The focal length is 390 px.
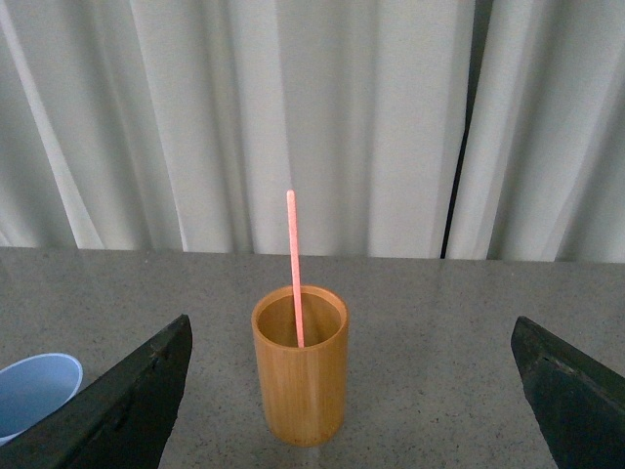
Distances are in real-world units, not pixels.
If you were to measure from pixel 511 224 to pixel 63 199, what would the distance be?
28.62 inches

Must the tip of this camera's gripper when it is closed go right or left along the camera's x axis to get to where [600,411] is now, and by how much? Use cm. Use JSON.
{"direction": "right", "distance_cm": 4.7}

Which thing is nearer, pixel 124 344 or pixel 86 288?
pixel 124 344

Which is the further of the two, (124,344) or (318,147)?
(318,147)

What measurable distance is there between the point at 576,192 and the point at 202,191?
1.829 ft

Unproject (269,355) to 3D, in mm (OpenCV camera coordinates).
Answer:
(-35, 91, 305)

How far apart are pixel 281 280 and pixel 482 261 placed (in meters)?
0.324

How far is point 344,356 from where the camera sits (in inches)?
12.90

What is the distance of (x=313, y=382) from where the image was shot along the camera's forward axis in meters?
0.313

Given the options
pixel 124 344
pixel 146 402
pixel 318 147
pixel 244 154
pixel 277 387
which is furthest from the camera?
pixel 244 154

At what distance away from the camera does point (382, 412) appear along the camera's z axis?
0.388 m

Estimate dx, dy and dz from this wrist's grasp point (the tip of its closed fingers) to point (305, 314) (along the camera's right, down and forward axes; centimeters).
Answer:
(-1.6, 4.8, 26.7)

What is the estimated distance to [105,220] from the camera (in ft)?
2.109

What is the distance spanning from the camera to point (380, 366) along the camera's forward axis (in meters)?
0.440

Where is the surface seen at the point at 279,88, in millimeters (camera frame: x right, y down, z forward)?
(-43, -194, 498)

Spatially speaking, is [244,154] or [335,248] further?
[335,248]

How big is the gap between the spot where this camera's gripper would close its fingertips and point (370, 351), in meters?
0.382

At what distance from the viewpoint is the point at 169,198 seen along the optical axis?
24.50 inches

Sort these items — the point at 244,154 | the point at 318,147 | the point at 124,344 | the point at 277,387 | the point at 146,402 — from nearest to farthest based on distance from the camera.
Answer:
1. the point at 146,402
2. the point at 277,387
3. the point at 124,344
4. the point at 318,147
5. the point at 244,154

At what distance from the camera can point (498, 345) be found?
0.468 metres

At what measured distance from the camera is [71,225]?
0.652 meters

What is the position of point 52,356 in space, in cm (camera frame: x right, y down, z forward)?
(-22.0, 9.8, 32.4)

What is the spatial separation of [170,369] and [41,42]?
23.05 inches

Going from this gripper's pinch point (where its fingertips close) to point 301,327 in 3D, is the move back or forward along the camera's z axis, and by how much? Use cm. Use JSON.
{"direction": "forward", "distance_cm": 25.2}

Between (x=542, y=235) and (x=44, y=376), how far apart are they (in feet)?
2.180

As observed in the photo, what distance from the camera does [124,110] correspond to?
0.598 metres

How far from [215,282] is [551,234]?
0.525m
